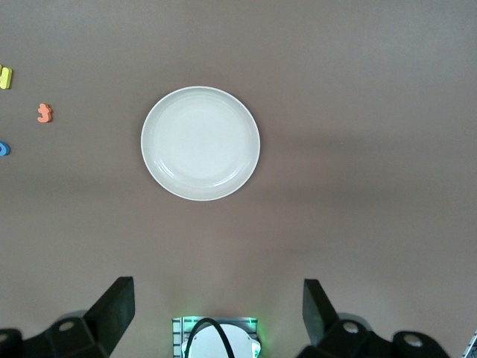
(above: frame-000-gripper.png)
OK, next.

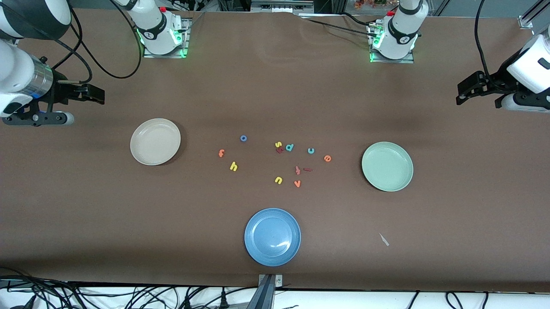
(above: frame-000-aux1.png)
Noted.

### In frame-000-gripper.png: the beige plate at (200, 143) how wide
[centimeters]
19.9

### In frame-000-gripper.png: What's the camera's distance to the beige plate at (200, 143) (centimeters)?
50.2

